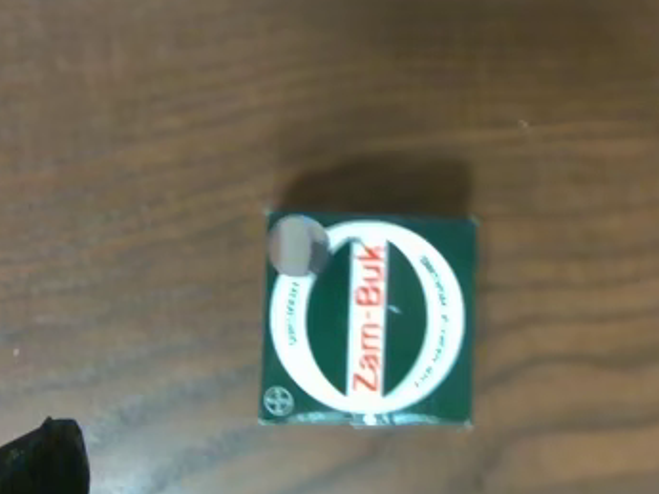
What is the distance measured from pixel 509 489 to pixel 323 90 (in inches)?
5.82

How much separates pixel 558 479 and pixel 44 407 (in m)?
0.171

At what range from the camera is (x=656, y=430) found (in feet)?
0.673

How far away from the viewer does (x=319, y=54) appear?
0.205 m

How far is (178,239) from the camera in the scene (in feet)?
0.673

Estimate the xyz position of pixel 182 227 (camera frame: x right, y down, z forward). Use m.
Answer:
(-0.047, -0.006, 0.205)

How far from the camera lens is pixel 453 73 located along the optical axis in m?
0.205

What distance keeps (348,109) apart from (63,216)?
97 millimetres

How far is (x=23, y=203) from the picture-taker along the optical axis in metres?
0.205

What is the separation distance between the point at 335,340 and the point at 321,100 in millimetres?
80

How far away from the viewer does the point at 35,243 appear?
0.673 feet

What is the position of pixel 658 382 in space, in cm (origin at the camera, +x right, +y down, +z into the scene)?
(11.5, 4.7, 20.5)

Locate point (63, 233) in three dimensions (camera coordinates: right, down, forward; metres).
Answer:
(-0.084, -0.004, 0.205)

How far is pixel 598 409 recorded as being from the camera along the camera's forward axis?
205 mm

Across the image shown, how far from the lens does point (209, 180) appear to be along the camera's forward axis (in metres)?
0.205

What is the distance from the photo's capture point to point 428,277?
0.589ft

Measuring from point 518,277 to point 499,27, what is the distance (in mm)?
85

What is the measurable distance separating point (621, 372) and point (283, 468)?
0.119 meters
